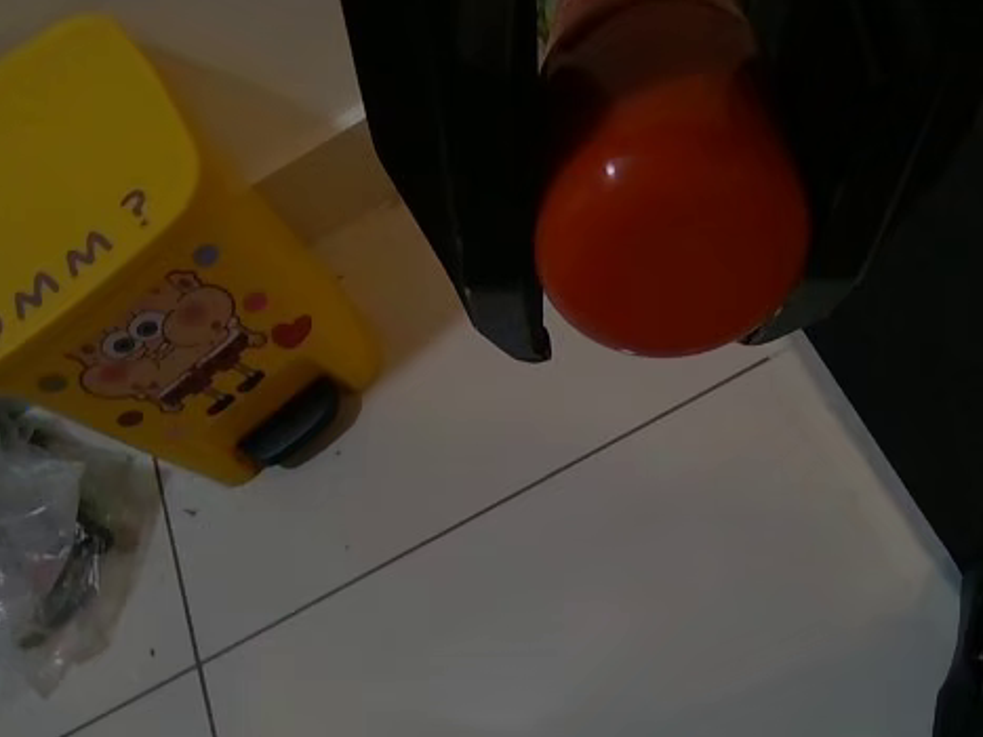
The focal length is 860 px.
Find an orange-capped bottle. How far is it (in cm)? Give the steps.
Position in the image: (674, 207)
Endpoints: (550, 147), (784, 147)
Size in pixels = 784 − 550 = 234 px
Real size ≈ 1.9 cm
Distance from the camera = focal length × real size ÷ size in pixels = 860 × 1.9 ÷ 234 = 7.0 cm
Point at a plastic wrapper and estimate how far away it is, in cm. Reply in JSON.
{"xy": [19, 540], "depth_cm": 60.2}
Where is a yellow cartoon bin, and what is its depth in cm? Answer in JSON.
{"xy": [89, 270], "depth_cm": 41.7}
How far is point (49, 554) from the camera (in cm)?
61.3
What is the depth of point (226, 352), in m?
0.526
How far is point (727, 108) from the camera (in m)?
0.068
